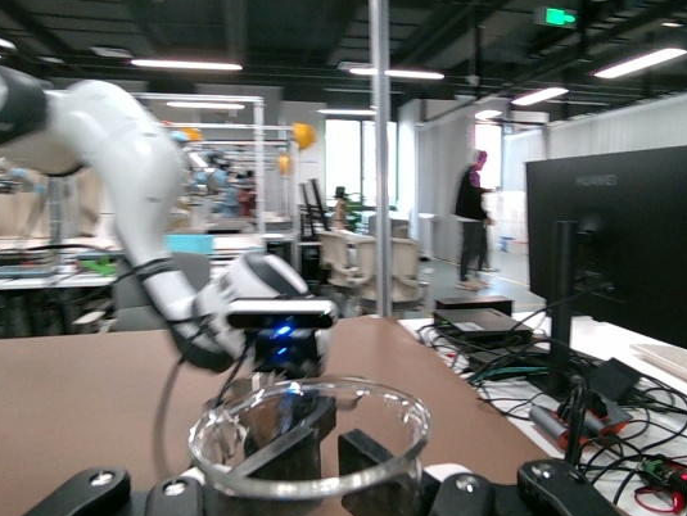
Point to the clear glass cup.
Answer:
[308,453]

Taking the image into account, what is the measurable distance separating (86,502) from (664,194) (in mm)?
875

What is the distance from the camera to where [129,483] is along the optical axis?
106 mm

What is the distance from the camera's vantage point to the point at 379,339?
4.222 feet

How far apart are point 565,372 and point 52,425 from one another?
0.904m

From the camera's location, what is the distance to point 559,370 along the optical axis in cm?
92.4

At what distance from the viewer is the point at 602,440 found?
0.728m

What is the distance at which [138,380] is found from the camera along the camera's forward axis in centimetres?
102.4

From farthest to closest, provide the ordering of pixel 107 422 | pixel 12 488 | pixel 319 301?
1. pixel 107 422
2. pixel 12 488
3. pixel 319 301

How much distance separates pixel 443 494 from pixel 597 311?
0.945m

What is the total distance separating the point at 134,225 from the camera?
2.249 ft

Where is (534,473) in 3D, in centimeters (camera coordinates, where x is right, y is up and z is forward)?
(4.0, -4.5, 10.3)

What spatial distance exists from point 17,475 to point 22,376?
1.486 ft

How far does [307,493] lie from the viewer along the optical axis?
0.095 m

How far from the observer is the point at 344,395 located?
144mm

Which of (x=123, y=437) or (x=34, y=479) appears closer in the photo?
(x=34, y=479)

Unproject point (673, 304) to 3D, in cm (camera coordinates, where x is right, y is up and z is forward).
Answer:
(52.4, -7.5, 76.1)

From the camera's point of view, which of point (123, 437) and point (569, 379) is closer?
point (123, 437)
